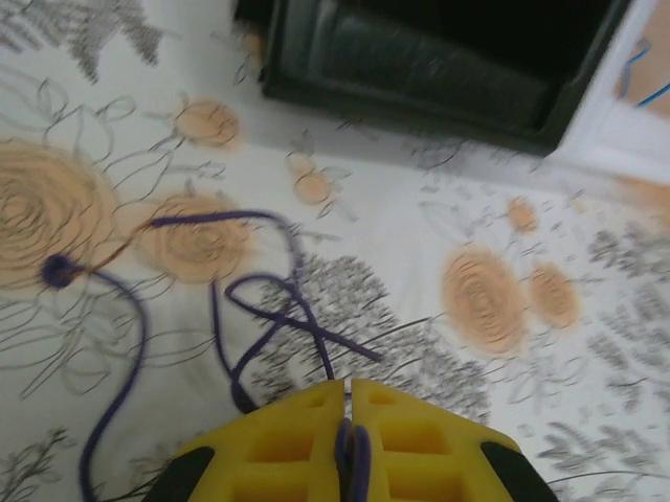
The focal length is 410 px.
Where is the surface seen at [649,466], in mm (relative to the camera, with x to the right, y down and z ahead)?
(125, 86, 162)

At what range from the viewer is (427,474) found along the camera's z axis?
5.9 cm

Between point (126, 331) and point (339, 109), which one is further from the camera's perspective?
point (339, 109)

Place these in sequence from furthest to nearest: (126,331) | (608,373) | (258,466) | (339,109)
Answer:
(608,373)
(339,109)
(126,331)
(258,466)

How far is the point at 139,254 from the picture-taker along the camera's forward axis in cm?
10.5

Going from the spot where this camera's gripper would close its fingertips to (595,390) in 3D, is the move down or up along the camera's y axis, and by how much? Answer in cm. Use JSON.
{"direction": "down", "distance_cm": 2.2}

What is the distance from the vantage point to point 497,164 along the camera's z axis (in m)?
0.191

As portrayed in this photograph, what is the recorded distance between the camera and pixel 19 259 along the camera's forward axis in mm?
93

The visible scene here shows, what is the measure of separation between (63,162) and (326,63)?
0.074 metres

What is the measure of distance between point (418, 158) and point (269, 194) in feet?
0.228

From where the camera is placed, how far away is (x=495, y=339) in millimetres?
150

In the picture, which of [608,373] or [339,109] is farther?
[608,373]

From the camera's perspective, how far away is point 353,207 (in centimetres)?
14.3

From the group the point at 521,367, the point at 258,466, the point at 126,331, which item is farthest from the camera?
the point at 521,367

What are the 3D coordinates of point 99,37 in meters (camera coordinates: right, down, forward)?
(-0.073, -0.065, 0.123)

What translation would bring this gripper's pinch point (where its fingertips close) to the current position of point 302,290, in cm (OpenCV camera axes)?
(-1.3, -2.3, 2.9)

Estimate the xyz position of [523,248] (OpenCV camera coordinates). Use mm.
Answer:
(81, -1, 177)

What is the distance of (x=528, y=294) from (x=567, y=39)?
9.8 cm

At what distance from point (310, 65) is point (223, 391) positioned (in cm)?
8.8

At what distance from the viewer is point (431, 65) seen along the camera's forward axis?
0.125 metres

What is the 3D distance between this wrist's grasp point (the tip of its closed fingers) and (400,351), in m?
0.040

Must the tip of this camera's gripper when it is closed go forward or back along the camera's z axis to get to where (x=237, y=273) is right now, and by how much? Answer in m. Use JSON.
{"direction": "forward", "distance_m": 0.021}

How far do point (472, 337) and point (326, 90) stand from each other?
0.318 feet

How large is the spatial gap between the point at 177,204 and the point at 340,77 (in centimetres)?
5.8

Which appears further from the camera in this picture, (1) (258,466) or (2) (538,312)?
(2) (538,312)

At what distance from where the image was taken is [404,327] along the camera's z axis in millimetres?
134

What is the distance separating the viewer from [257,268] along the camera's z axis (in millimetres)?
119
